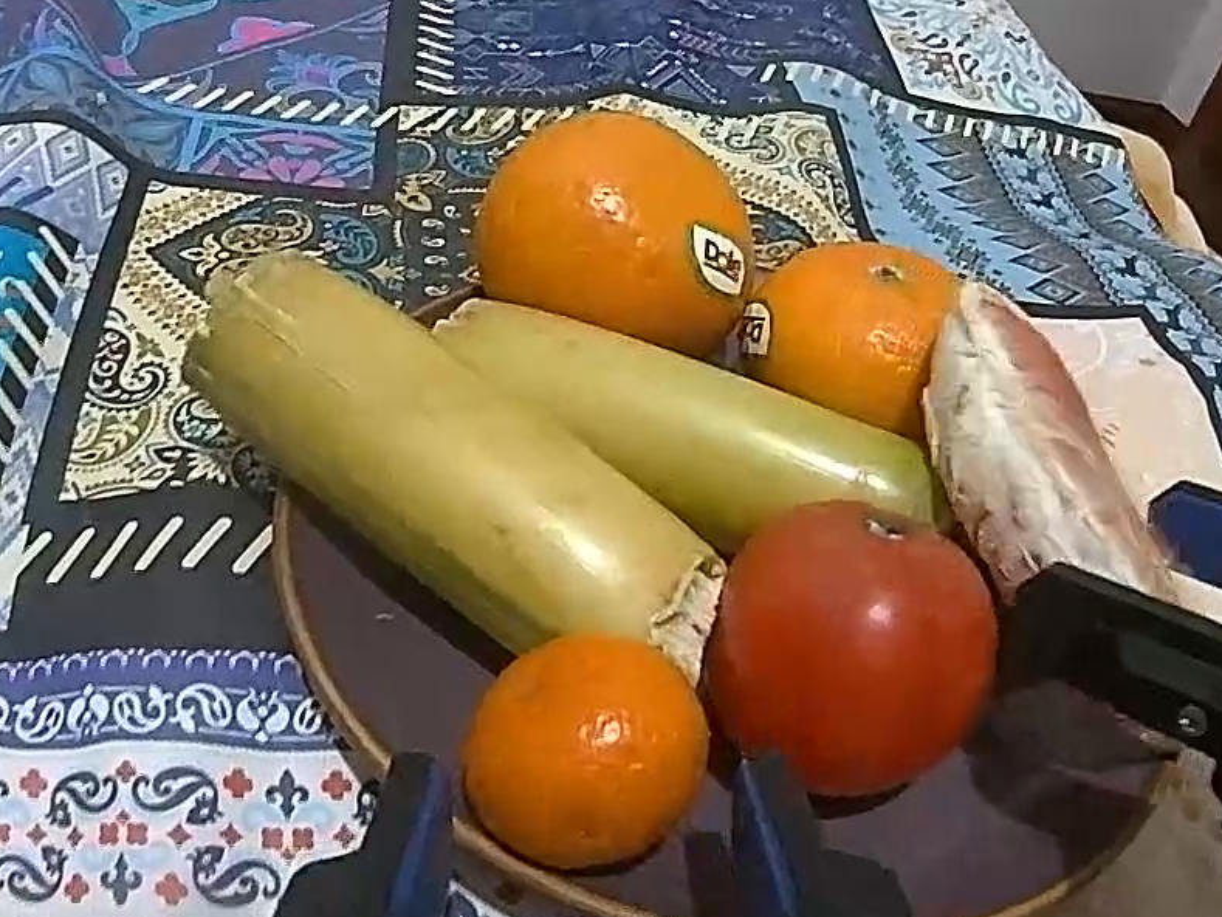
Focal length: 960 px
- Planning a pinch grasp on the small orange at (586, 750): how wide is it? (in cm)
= 3.3
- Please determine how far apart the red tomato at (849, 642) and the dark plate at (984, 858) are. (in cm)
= 4.9
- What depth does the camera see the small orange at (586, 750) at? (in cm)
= 12.1
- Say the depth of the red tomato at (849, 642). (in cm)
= 13.3
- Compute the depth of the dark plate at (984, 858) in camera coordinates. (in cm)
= 14.3
